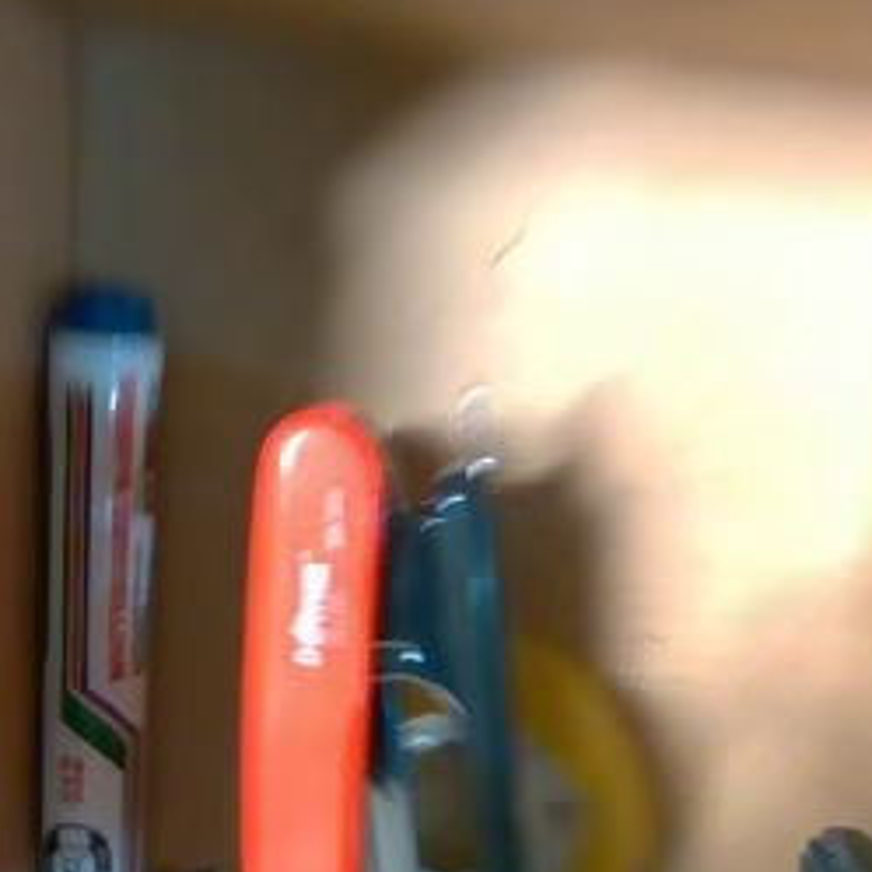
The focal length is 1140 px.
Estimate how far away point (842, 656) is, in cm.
18.9
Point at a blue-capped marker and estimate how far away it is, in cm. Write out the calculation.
Position in the image: (96, 660)
Edge pixels: (45, 622), (150, 625)
Size in the image = √((150 - 45)² + (625 - 622)²) = 105 px
True size ≈ 1.5 cm
Depth = focal length · true size / size in the image = 1140 · 1.5 / 105 = 16.3 cm
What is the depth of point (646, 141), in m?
0.176
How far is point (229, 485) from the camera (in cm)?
18.0
